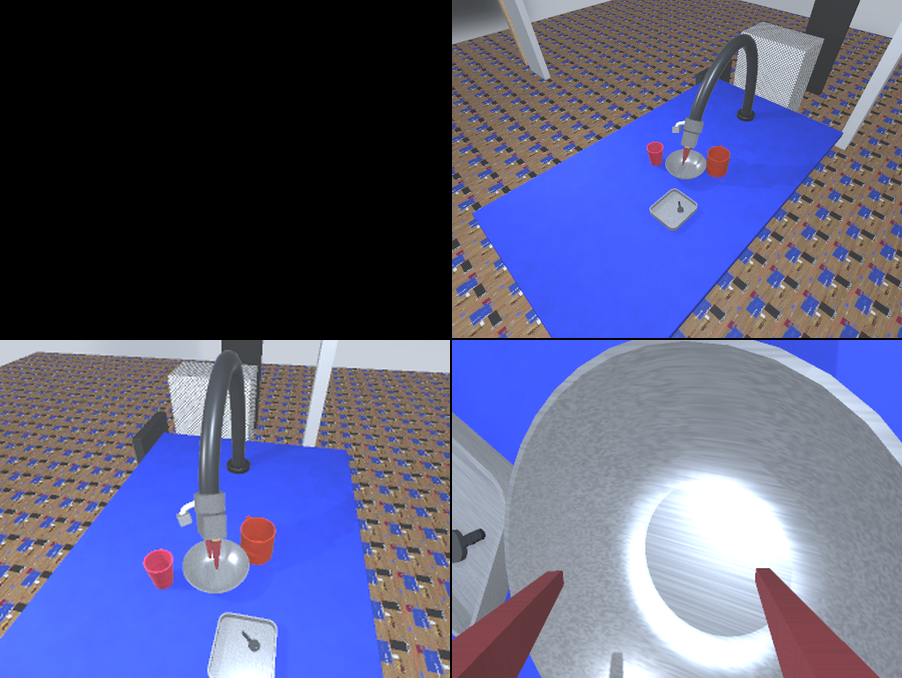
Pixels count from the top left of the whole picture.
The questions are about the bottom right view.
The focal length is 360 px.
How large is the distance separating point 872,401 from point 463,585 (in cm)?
28.3

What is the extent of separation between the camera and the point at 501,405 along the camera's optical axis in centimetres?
21.9

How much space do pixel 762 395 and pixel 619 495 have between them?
0.086 metres

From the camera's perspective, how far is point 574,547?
0.580ft

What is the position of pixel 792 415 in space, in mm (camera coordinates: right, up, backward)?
(36, 29, -111)

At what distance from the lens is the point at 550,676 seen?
165 mm

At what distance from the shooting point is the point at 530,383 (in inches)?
8.02

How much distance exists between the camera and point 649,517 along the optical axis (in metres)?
0.171

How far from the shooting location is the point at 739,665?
15.8cm

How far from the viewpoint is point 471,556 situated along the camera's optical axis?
25.6 centimetres

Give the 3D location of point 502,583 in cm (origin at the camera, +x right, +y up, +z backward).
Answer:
(-11.3, -4.8, -23.6)

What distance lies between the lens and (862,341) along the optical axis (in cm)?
12.0
